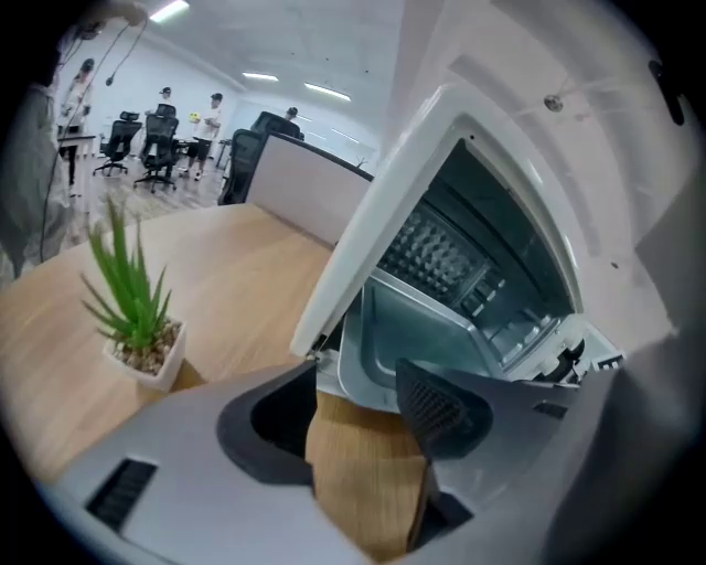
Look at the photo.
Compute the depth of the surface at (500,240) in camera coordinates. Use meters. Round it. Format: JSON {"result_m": 0.16}
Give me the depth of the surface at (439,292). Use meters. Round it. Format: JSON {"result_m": 0.41}
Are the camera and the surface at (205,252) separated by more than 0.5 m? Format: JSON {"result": false}
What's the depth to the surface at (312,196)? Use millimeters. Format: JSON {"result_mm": 476}
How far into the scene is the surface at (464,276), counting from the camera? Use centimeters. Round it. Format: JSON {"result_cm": 38}
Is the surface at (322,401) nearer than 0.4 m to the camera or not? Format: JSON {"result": true}
